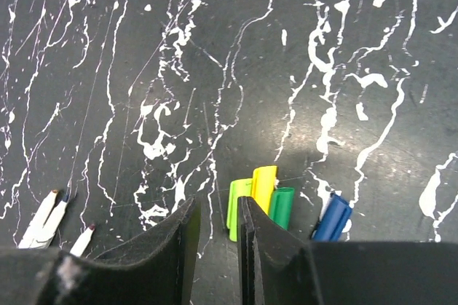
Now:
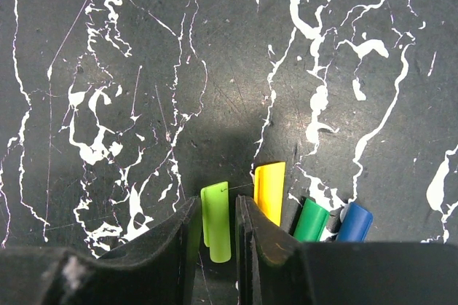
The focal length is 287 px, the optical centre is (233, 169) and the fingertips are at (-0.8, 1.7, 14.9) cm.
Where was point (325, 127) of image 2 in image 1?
[333, 140]
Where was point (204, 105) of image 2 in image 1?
[238, 119]
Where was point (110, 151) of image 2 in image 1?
[165, 150]
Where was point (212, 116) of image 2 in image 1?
[244, 127]
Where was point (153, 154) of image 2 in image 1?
[197, 154]
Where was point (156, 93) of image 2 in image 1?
[204, 108]
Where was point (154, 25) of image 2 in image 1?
[207, 59]
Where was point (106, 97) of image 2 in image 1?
[167, 110]
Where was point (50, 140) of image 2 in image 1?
[124, 140]
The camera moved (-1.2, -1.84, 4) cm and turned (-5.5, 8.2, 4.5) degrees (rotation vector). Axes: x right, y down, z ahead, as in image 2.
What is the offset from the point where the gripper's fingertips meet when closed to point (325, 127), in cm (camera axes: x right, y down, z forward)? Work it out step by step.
In image 1: (333, 140)
Lens distortion: small
Corrected for the turn = (333, 140) rotated by (5.5, -8.2, -4.5) degrees = (286, 107)
Disparity in x = 286 - 325 = -39 px
Pixels from centre = 286 - 233 = 53 px
Depth = (focal length × move right - pixels from centre × move ahead) / disparity = (287 × (-1.2) - 53 × 4) / (-39) = (-344.4 - 212) / (-39) = -556.4 / (-39) = 14.3 cm
Right of the camera = (x - centre x) × depth / focal length = (325 - 233) × 14.3 / 287 = 4.6 cm
Down from the camera = (y - centre y) × depth / focal length = (127 - 169) × 14.3 / 287 = -2.1 cm
Offset = (right, down, depth) - fingertips = (4.6, -2.1, 14.3) - (-0.8, 1.7, 14.9) = (5.4, -3.8, -0.6) cm
Would the fingertips close on that exact spot? no
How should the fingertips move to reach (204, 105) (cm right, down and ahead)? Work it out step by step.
In image 1: (238, 119)
Lens distortion: small
Corrected for the turn = (238, 119) rotated by (5.5, -8.2, -4.5) degrees = (191, 91)
Disparity in y = 91 - 105 = -14 px
Pixels from centre = 91 - 169 = -78 px
Depth = (focal length × move down - pixels from centre × move ahead) / disparity = (287 × (-1.84) - (-78) × 4) / (-14) = (-528.08 - (-312)) / (-14) = -216.08 / (-14) = 15.4 cm
Right of the camera = (x - centre x) × depth / focal length = (204 - 233) × 15.4 / 287 = -1.6 cm
Down from the camera = (y - centre y) × depth / focal length = (105 - 169) × 15.4 / 287 = -3.4 cm
Offset = (right, down, depth) - fingertips = (-1.6, -3.4, 15.4) - (-0.8, 1.7, 14.9) = (-0.8, -5.1, 0.5) cm
Would the fingertips close on that exact spot? no
